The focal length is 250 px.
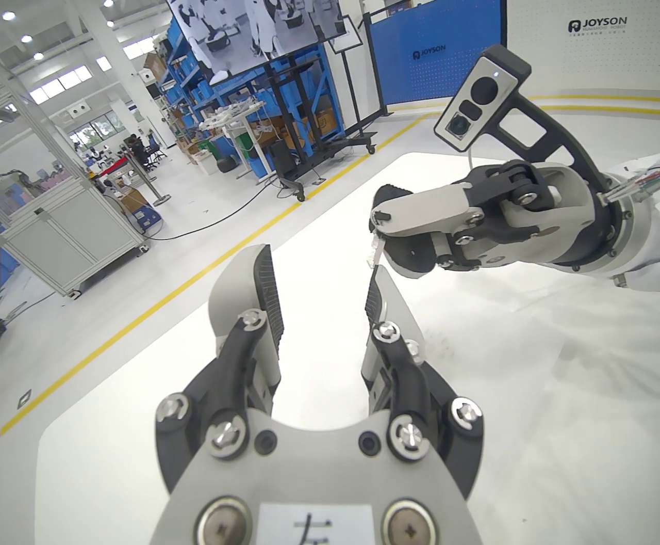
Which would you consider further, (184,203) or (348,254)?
(184,203)

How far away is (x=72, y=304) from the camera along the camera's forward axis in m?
2.280

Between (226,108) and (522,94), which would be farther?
(226,108)

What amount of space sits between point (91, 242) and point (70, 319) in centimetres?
73.6

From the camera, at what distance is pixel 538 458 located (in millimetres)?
193

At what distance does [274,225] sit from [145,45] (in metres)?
6.400

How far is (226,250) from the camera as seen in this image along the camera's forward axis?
202.5 centimetres

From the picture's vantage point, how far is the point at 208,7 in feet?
4.718

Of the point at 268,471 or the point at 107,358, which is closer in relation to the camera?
the point at 268,471

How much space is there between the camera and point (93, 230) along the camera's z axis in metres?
2.226

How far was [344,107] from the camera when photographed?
2.715 meters

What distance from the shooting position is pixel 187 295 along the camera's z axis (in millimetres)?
1738

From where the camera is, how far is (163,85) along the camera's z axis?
3890 mm

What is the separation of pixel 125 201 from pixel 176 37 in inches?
81.21

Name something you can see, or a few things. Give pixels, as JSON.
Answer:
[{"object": "thin silver key", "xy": [376, 252]}]

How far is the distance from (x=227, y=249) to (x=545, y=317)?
2.046 metres

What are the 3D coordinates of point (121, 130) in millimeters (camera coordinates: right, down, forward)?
(-4746, -3387, 5534)

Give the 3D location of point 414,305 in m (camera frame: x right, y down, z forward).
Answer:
(0.127, 0.043, 0.336)
